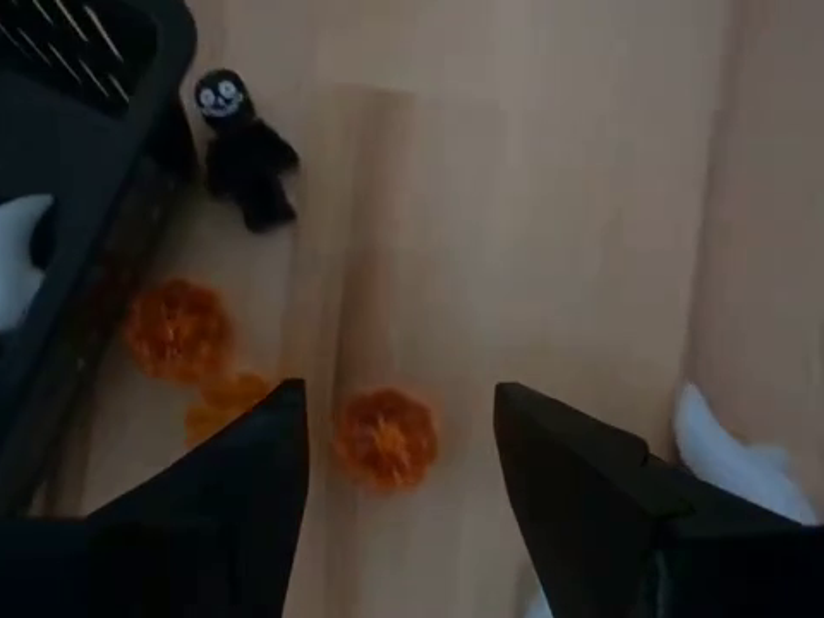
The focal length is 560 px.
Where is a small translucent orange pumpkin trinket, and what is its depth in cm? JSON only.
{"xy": [387, 438], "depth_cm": 12.5}
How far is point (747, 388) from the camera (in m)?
0.126
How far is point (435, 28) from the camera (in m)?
0.128
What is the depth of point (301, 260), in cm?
12.9
